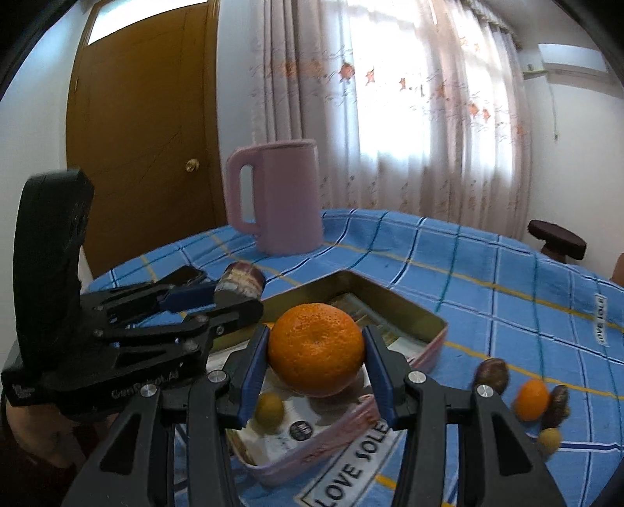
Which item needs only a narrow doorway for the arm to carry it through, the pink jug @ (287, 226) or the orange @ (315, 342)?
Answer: the orange
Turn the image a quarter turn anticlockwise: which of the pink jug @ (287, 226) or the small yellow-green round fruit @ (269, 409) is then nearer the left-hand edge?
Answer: the pink jug
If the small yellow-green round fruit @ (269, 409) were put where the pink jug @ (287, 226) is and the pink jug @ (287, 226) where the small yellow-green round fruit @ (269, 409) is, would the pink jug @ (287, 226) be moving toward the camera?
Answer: yes
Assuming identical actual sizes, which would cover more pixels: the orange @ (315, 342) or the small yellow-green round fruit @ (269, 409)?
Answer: the orange
